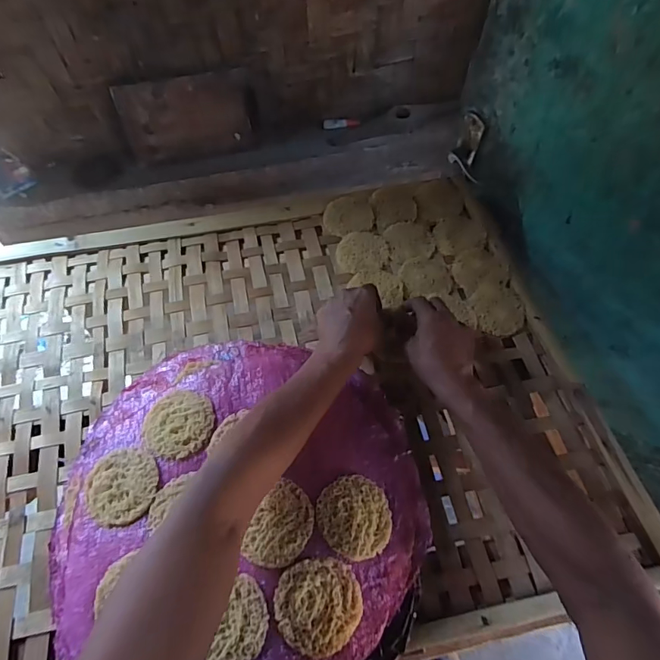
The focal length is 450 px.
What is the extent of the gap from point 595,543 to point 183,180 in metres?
0.915

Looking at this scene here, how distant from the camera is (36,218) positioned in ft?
2.959

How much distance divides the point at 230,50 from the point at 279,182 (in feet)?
0.835

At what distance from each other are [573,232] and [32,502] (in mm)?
768

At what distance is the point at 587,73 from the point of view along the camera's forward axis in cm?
50.9

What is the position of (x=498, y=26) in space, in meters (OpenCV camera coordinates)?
(0.216, -0.388, 0.579)

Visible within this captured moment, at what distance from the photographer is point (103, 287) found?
25.99 inches

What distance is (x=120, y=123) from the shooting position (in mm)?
870

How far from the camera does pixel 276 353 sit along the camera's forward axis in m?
0.554

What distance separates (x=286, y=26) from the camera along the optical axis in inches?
32.22

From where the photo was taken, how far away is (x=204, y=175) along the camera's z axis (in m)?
0.967

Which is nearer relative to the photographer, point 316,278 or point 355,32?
point 316,278

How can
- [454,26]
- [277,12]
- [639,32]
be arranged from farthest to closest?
[454,26] > [277,12] > [639,32]

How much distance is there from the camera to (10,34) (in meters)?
0.746

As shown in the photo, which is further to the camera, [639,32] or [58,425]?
[58,425]

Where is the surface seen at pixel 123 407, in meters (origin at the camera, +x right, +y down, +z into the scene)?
(-0.243, 0.091, 0.537)

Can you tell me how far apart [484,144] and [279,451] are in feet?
1.836

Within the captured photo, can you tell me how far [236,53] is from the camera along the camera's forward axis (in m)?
0.841

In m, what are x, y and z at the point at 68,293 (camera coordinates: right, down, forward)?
(-0.377, -0.053, 0.657)

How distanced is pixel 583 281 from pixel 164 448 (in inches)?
23.85

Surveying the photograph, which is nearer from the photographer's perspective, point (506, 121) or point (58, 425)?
point (58, 425)

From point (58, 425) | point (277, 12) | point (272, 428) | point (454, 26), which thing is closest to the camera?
point (272, 428)

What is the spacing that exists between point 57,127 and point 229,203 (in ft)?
1.105
